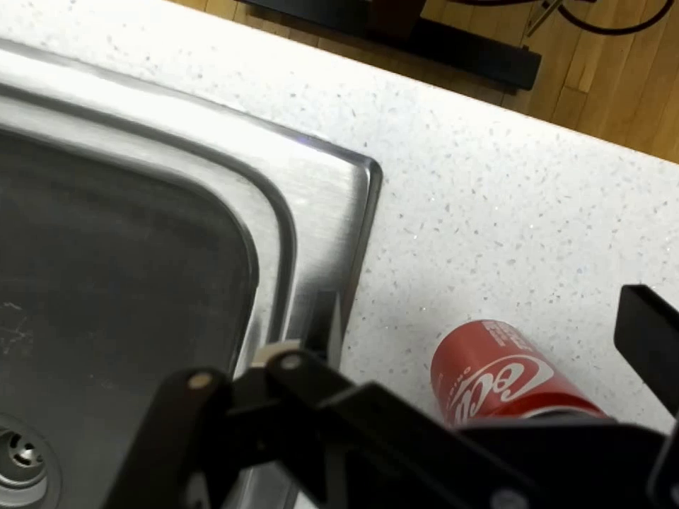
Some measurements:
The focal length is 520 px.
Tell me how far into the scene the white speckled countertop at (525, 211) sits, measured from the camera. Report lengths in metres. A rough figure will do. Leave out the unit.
0.26

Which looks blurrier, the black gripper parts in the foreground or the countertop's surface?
The black gripper parts in the foreground look blurrier.

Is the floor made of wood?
Yes, the floor has a wood-plank look.

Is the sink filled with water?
No, the sink has no standing water in it.

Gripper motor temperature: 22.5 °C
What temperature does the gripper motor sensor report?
22.5 °C

